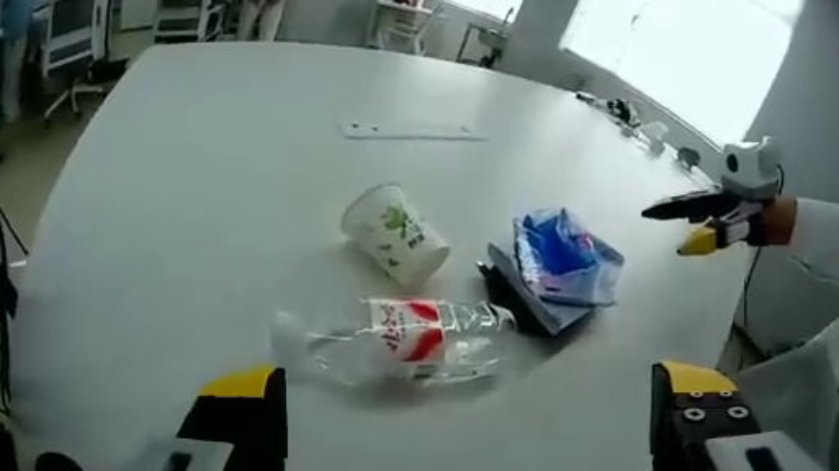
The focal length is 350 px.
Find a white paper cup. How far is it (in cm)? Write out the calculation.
Position in the image: (390, 231)
Opposite edges: (372, 260), (419, 212)
Span in pixels = √((419 − 372)² + (260 − 212)²) = 67 px
Actual span ≈ 5.9 cm
Distance = focal length × actual span / span in pixels = 350 × 5.9 / 67 = 30.8 cm
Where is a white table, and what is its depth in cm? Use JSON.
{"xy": [198, 157], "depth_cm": 32.8}
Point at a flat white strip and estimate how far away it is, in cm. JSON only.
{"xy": [412, 133], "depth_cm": 57.4}
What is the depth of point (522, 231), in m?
0.401
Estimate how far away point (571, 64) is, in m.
2.686
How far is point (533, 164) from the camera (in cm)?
65.3
